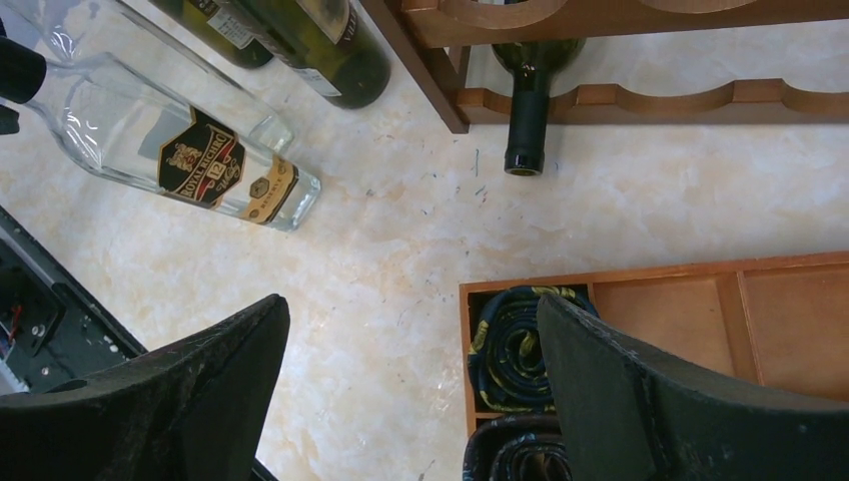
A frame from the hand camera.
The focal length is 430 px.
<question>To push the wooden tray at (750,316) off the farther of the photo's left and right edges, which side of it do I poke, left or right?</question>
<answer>right</answer>
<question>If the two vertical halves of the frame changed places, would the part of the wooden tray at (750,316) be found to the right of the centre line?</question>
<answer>no</answer>
